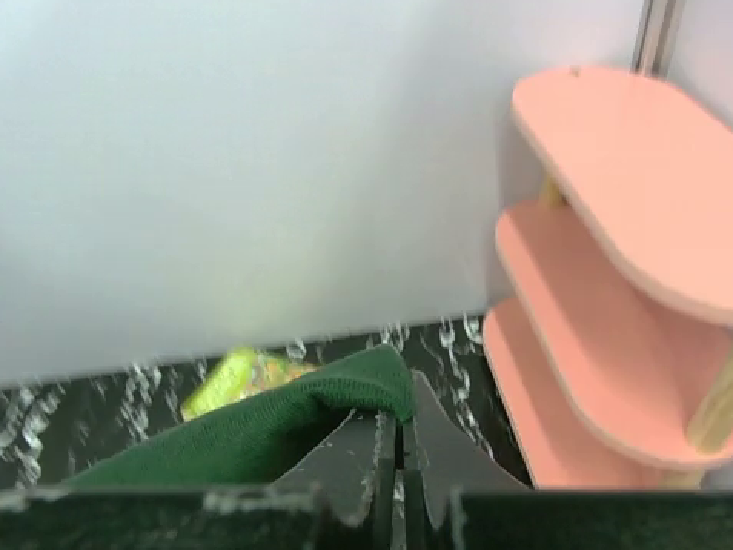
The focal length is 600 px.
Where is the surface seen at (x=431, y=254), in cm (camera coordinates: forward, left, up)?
(80.5, -8.7, 2.7)

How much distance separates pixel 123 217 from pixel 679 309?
23.39 inches

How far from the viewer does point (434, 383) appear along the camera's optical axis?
0.797 m

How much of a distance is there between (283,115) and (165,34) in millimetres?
134

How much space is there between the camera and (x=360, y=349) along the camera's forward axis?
0.857m

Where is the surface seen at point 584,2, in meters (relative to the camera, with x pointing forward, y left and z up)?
(0.609, -0.222, 0.277)

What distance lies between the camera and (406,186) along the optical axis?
0.730m

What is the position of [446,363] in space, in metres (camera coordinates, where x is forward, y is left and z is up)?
(0.821, -0.111, -0.122)

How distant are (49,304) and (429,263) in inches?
19.30

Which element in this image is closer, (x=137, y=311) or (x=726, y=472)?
(x=726, y=472)

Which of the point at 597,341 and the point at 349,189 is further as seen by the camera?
the point at 349,189

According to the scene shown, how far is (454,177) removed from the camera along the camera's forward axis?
72.9 centimetres

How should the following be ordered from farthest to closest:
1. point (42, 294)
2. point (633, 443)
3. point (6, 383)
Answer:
point (6, 383)
point (42, 294)
point (633, 443)

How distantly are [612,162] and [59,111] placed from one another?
53.3 cm

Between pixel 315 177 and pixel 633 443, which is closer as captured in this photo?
pixel 633 443

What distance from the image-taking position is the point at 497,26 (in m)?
0.617

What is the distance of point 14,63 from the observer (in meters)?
0.592

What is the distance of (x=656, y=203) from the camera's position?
1.480 feet

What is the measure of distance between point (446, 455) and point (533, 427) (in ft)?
2.127

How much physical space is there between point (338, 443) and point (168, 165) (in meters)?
0.635

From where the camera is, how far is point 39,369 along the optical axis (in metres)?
0.856

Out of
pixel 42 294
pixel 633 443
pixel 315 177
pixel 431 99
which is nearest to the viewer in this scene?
pixel 633 443

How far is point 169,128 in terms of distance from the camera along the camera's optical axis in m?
0.650
